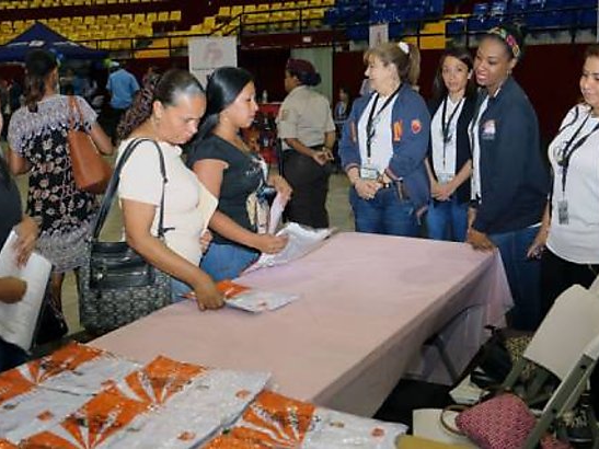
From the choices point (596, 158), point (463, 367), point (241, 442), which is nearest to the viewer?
point (241, 442)

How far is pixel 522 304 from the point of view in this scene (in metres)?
3.33

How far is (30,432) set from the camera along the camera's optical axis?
1.39 m

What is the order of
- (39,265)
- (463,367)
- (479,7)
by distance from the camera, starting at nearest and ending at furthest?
(39,265)
(463,367)
(479,7)

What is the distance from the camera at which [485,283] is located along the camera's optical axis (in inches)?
117

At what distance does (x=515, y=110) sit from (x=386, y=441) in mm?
2079

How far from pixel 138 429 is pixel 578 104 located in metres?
2.12

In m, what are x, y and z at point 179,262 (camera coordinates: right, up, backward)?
(-0.34, -0.11, -2.21)

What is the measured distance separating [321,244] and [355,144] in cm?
90

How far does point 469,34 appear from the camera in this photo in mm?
11009

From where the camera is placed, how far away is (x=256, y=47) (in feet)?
47.2

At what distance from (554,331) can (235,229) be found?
41.1 inches

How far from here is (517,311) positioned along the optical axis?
3397mm

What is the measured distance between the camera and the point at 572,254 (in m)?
2.75

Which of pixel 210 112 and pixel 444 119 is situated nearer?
pixel 210 112

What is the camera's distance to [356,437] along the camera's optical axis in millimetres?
1382

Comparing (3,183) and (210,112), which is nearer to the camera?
(3,183)

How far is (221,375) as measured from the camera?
61.4 inches

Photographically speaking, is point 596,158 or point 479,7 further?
point 479,7

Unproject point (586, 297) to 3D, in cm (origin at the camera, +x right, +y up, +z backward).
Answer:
(78, -20, -218)

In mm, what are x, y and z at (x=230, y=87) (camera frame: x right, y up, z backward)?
(-233, 464, -2640)

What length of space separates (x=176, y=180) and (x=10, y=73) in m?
16.4

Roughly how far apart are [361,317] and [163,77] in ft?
3.05
